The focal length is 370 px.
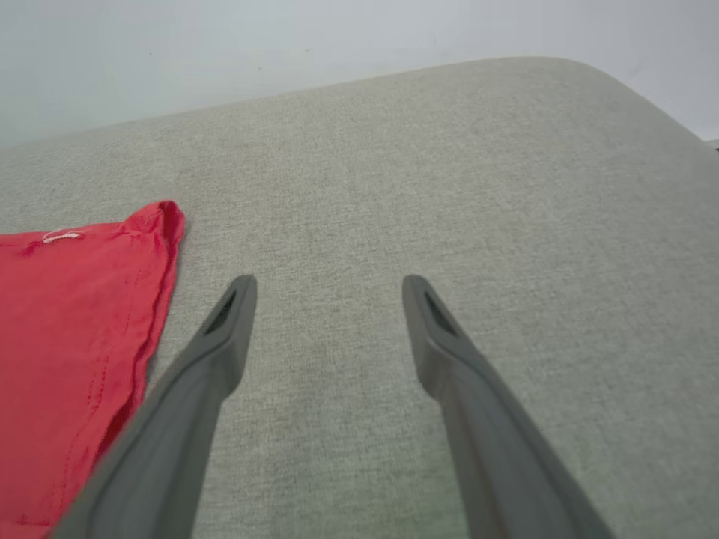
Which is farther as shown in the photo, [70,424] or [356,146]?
[356,146]

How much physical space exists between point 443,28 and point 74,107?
504 millimetres

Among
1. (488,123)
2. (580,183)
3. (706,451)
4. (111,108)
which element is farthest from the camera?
(111,108)

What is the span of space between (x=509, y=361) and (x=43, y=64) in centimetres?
60.5

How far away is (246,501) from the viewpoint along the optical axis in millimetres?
130

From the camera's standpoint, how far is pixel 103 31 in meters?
0.400

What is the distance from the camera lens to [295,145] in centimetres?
26.2

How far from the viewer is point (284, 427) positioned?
5.66 inches

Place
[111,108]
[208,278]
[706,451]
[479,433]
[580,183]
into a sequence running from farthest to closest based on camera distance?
[111,108]
[580,183]
[208,278]
[706,451]
[479,433]

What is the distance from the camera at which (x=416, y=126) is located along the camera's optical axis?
26.6 centimetres

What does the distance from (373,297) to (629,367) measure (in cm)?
10.9

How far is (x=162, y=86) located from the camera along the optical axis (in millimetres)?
460

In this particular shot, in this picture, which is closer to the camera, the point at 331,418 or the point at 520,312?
the point at 331,418

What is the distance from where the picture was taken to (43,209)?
237 mm

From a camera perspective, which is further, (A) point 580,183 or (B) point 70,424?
(A) point 580,183

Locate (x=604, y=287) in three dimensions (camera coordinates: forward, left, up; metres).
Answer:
(0.180, -0.114, -0.008)

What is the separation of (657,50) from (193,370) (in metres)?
0.741

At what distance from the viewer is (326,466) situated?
0.446ft

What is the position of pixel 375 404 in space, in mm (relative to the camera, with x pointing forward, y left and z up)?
(149, -6, -54)

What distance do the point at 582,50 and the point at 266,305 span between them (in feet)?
1.943

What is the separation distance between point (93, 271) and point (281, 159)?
0.136m

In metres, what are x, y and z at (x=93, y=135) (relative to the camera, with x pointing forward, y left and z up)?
(0.322, 0.254, 0.129)

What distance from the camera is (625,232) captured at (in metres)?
0.200
